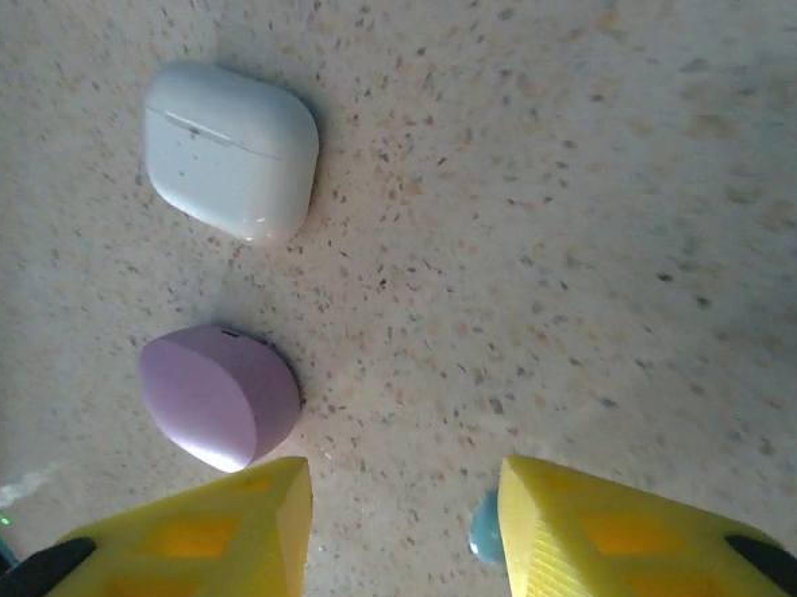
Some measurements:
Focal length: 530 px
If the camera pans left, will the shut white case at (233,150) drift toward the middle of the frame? yes
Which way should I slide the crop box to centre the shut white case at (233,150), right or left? left
